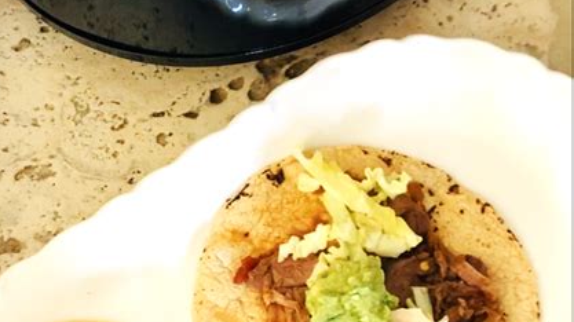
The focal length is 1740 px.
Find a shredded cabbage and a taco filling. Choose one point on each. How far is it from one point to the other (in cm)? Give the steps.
Shredded cabbage: at (359, 205), depth ≈ 74.5 cm
Taco filling: at (375, 297), depth ≈ 72.1 cm
Gap across the image ≈ 3.9 cm
Depth gap = 74.5 - 72.1 = 2.4 cm
Distance = √(gap across the image² + depth gap²) = √(3.9² + 2.4²) = 4.6 cm
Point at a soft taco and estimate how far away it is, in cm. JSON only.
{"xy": [366, 308], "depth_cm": 71.8}
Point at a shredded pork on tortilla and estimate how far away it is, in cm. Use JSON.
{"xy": [402, 273], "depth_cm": 74.5}
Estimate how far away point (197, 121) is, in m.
0.813
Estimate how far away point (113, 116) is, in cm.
81.6
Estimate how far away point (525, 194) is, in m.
0.767
